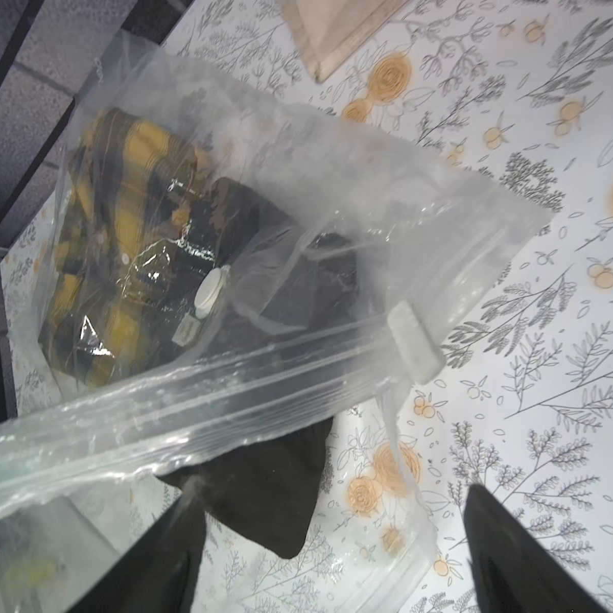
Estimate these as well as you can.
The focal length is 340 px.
By how much, and which way, is the plaid shirt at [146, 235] off to the side of the gripper?
Answer: left by 0.211 m
How far must the jaws travel forward to reach the level of the plaid shirt?
Answer: 0.322 m
